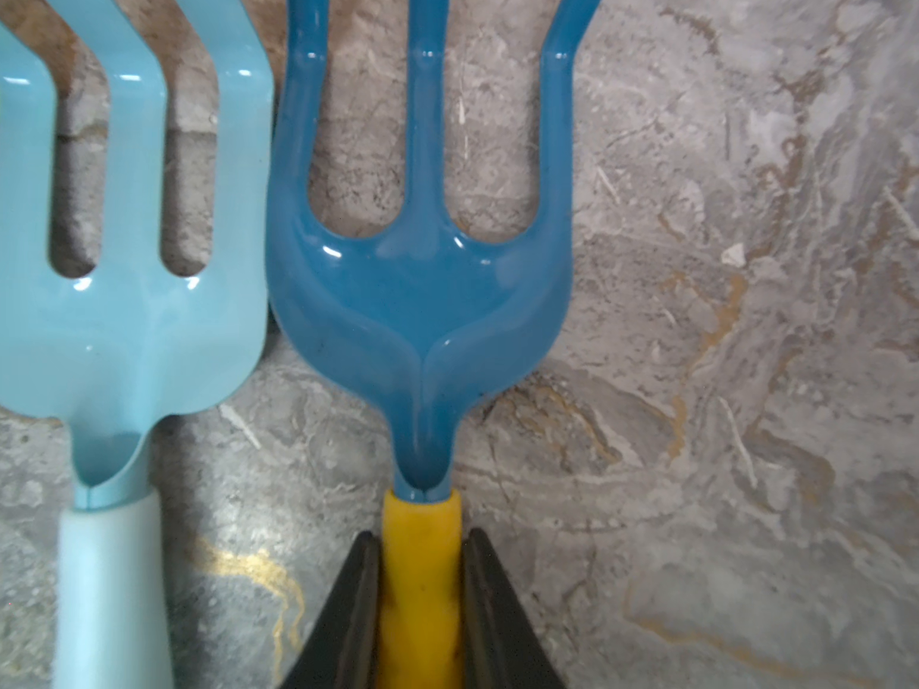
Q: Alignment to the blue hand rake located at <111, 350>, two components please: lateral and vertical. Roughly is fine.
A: 76 millimeters left, 40 millimeters up
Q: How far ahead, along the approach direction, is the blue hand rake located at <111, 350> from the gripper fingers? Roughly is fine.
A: 20 millimeters
